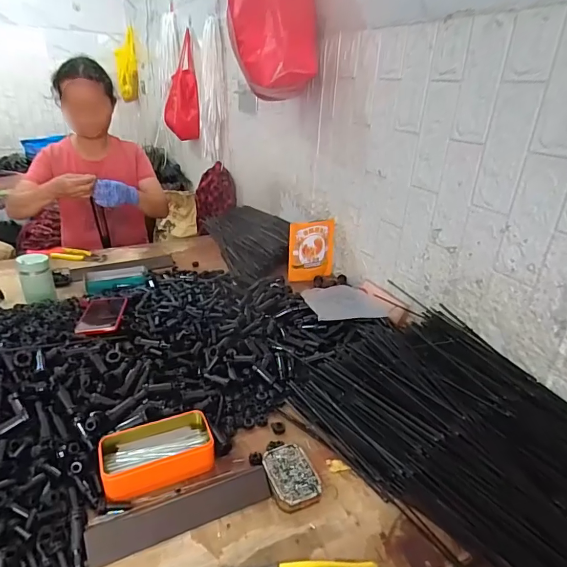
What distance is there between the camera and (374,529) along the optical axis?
0.502 m

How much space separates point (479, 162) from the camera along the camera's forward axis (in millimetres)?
691

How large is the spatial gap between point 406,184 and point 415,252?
0.461ft

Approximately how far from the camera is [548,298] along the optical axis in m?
0.628

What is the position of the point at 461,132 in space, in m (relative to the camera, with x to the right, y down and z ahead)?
(0.308, -0.261, 0.711)

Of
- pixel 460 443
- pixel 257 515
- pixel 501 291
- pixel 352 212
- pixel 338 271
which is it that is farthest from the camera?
pixel 338 271

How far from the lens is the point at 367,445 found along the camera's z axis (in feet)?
1.966

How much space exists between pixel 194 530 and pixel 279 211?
3.341ft

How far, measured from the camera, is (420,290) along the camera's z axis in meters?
0.859

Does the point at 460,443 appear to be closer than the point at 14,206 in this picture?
Yes

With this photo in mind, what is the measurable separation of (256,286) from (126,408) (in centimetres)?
45.1

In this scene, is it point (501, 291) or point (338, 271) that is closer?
point (501, 291)

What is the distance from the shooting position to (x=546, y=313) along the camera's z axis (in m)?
0.636

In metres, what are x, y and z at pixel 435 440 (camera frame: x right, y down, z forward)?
(0.213, 0.220, 0.577)

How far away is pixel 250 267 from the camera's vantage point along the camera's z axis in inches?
45.16

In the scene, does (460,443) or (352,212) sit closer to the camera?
(460,443)

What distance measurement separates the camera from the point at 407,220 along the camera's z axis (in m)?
0.856

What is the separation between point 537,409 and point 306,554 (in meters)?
0.393

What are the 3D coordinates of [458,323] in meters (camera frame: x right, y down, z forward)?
(0.337, 0.076, 0.790)

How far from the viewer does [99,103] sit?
48.87 inches

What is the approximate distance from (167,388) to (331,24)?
0.877 metres

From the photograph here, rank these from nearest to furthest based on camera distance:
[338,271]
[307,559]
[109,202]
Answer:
[307,559] < [338,271] < [109,202]

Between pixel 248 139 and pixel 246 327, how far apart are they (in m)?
0.913
